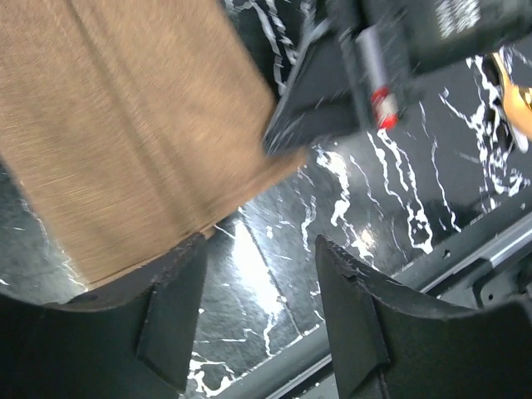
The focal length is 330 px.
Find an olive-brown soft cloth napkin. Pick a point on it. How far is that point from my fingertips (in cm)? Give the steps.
Where the fingertips would meet: at (263, 244), depth ≈ 14.9 cm
Olive-brown soft cloth napkin: at (137, 101), depth ≈ 20.5 cm
Ahead = object depth - fingertip depth = 20.5 - 14.9 = 5.6 cm
Right of the fingertips ≈ -8.1 cm
Down from the fingertips ≈ -8.4 cm
Distance = √(ahead² + right² + down²) = √(5.6² + (-8.1)² + (-8.4)²) = 12.9 cm
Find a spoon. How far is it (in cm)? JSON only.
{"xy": [516, 96], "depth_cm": 29.4}
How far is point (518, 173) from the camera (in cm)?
31.6
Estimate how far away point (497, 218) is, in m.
0.315
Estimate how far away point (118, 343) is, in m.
0.061
